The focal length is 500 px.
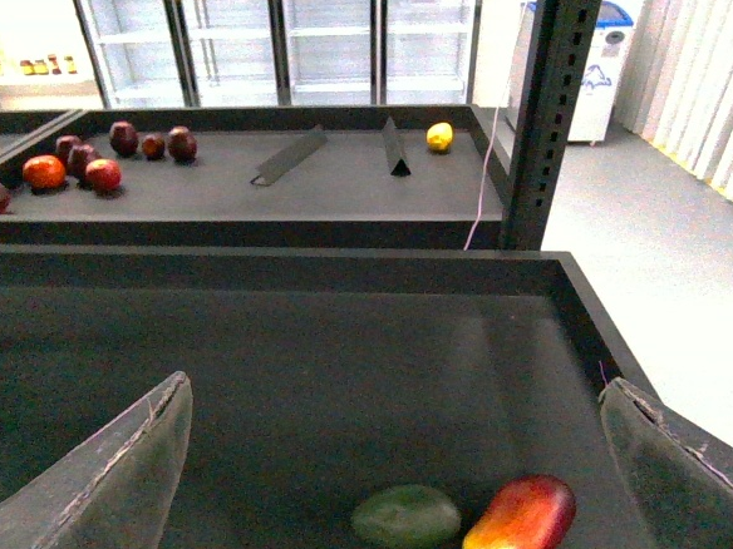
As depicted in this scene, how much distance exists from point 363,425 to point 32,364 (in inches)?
18.47

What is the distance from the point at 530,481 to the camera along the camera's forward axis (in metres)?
0.469

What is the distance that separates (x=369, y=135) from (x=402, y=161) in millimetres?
280

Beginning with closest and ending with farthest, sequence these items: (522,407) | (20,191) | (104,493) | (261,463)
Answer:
(104,493), (261,463), (522,407), (20,191)

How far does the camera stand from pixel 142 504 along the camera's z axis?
7.8 cm

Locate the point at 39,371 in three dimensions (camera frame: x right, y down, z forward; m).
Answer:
(-0.444, 0.132, 0.661)

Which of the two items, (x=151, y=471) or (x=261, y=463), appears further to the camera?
(x=261, y=463)

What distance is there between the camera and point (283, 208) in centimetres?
107.0

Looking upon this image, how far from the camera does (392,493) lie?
460 mm

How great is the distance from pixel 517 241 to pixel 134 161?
1026 millimetres

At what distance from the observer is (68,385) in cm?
63.9

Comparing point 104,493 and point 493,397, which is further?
point 493,397

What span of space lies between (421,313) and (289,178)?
593mm

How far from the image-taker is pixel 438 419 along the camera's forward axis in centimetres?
59.7

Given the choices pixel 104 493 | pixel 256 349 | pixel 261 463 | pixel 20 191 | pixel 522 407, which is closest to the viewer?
pixel 104 493

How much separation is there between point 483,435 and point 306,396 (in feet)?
0.718

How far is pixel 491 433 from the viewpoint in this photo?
0.581 m

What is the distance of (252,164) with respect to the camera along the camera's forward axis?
1.280 meters

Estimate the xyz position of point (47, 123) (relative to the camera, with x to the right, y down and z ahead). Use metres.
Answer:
(-0.993, -0.471, 1.525)

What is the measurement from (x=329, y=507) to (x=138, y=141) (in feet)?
4.050

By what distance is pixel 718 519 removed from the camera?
72 mm

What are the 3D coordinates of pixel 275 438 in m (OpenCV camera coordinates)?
(-0.105, 0.189, 0.571)
